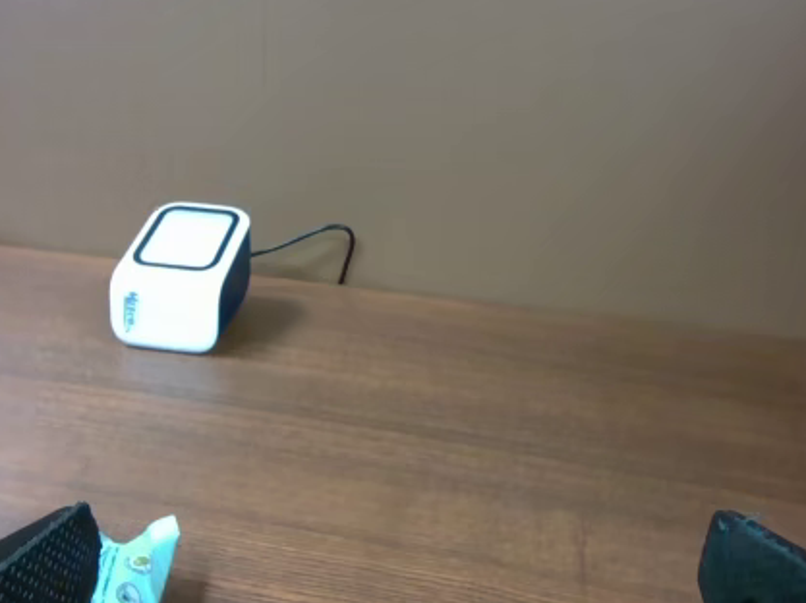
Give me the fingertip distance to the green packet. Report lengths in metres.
Around 0.226 meters.
